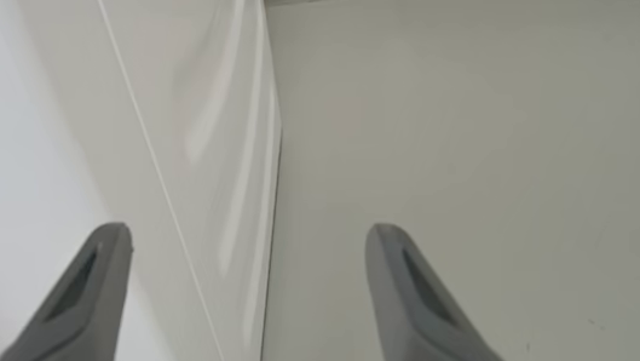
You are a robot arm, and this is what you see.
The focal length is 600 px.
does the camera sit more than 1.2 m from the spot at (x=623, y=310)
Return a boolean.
false
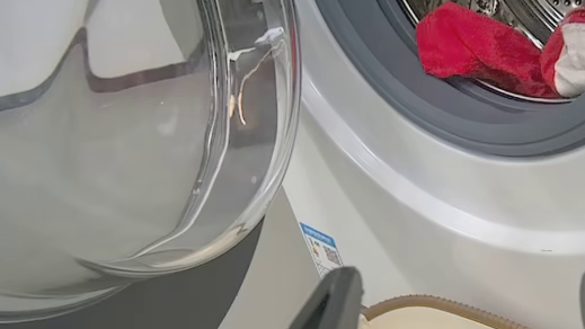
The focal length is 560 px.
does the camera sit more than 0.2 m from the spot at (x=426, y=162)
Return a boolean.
true
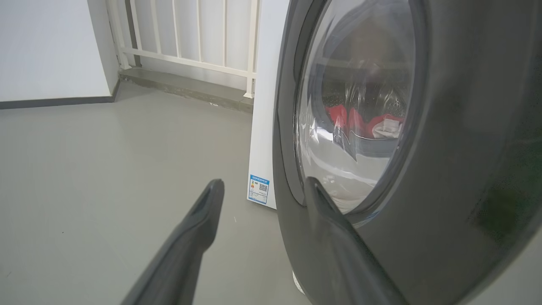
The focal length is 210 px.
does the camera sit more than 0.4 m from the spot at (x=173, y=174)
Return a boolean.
true
